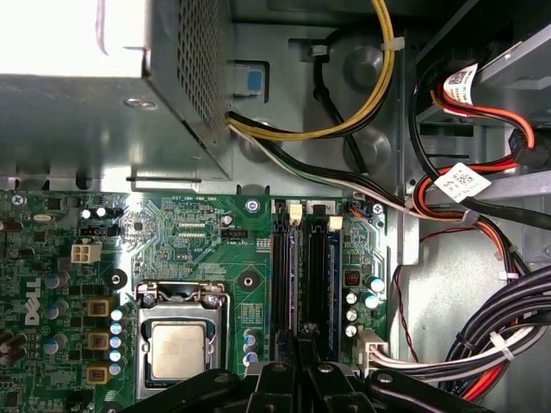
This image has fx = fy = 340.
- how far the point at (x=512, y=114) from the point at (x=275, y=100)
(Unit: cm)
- 12.6cm
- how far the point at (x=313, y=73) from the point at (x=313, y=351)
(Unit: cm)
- 16.3cm
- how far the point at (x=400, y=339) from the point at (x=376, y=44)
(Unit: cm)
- 18.4cm
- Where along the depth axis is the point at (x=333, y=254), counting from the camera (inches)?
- 6.8in.
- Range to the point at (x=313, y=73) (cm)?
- Somewhere near 21.1cm.
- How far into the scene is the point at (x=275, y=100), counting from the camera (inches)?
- 8.3in, roughly.
